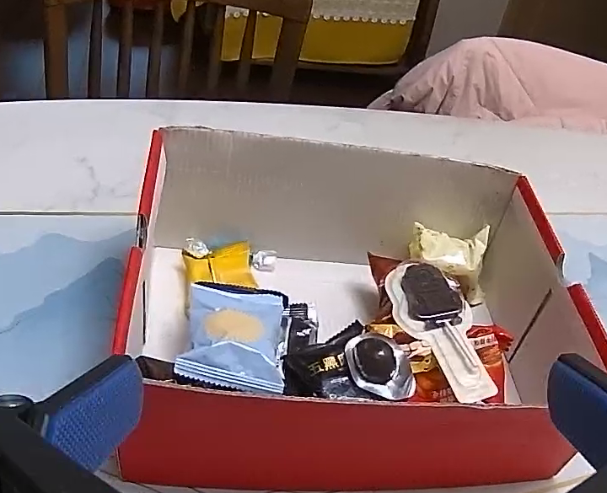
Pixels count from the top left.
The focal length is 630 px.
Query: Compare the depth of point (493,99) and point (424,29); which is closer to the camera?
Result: point (493,99)
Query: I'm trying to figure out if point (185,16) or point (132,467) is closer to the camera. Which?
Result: point (132,467)
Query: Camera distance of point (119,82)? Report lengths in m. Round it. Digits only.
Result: 2.1
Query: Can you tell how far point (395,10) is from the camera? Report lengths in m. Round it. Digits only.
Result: 2.1
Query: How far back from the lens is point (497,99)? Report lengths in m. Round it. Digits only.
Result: 0.9
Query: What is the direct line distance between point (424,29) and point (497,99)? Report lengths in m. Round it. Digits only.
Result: 1.4
